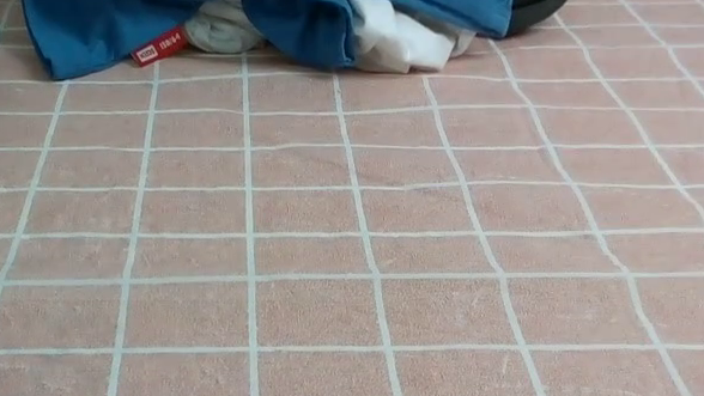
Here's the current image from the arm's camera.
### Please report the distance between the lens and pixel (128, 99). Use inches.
21.8 in

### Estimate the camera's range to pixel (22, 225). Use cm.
44.1 cm

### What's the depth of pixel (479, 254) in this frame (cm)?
44.5 cm

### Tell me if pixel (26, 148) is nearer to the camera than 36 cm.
No

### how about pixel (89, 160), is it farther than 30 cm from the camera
Yes

